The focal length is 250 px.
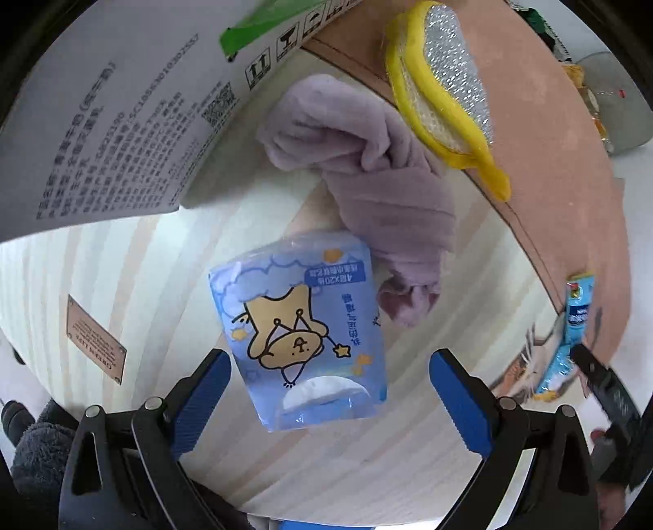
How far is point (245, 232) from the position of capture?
0.320 ft

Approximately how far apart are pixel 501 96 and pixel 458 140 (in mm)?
51

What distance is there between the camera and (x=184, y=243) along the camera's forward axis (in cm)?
9.5

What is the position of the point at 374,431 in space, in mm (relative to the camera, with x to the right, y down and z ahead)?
(28, 93, 129)

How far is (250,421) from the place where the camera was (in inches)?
4.71

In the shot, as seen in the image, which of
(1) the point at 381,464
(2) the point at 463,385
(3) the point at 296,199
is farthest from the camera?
(1) the point at 381,464

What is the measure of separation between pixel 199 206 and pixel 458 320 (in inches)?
5.21

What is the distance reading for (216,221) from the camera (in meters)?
0.095

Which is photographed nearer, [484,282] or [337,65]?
[337,65]

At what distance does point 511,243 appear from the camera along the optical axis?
0.345ft

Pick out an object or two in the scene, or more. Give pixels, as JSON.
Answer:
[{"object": "white cardboard box", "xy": [105, 122]}, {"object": "lilac towel", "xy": [380, 195]}, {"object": "light-blue tissue pack", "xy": [304, 330]}]

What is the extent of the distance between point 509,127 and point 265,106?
0.402 ft

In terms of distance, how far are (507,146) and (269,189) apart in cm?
12.0

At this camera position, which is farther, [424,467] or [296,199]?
[424,467]

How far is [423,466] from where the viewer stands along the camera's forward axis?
15.0 cm

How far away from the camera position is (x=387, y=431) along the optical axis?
13.0 centimetres

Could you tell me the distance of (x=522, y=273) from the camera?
111mm

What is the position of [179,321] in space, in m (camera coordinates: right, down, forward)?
(-0.070, 0.020, 0.102)
